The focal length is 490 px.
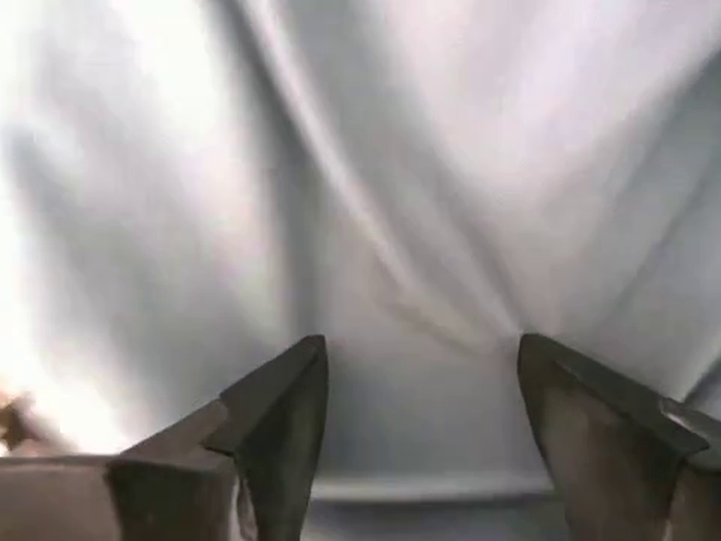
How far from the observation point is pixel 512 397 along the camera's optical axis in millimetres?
116

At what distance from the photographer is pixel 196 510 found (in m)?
0.05

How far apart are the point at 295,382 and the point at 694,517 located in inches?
2.25

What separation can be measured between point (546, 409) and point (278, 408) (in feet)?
0.16

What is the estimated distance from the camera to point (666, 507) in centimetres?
5.7

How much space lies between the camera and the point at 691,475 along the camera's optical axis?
0.05m

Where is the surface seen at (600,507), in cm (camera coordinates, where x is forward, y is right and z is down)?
(7.1, 3.6, 3.6)

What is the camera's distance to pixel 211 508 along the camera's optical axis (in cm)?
5.1

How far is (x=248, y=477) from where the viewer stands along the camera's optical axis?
2.38 inches

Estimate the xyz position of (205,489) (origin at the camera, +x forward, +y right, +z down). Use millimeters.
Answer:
(49, -16, 22)

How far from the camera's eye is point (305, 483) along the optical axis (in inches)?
3.39

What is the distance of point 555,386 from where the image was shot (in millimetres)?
85

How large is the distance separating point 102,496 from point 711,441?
0.221 ft

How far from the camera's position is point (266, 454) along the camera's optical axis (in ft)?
0.22

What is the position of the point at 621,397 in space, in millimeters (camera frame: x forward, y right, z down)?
(72, 40, 19)
